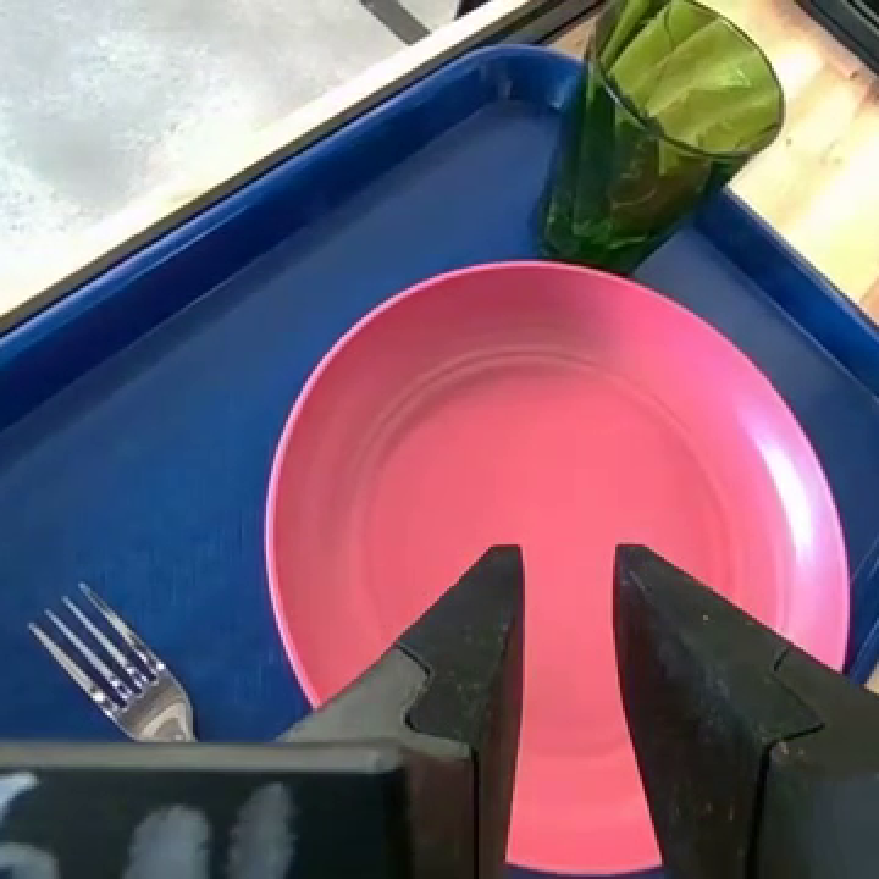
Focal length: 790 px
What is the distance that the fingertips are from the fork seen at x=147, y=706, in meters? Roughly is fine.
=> Close to 0.23 metres.
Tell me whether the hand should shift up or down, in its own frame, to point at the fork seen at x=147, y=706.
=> You'd move down.
